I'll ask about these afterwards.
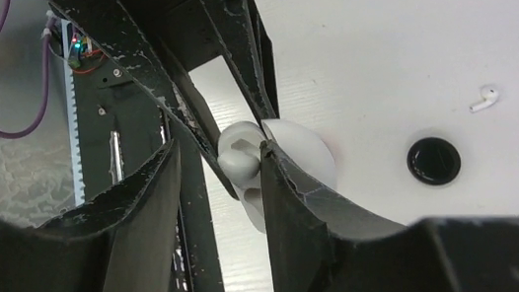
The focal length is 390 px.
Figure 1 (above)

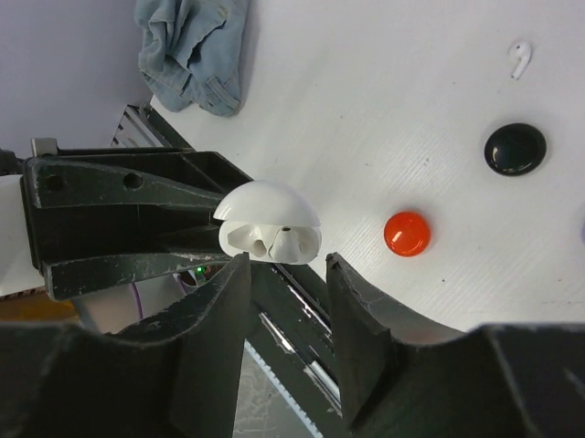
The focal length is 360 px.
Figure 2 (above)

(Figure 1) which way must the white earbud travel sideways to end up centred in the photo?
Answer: Left
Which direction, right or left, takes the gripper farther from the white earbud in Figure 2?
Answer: Left
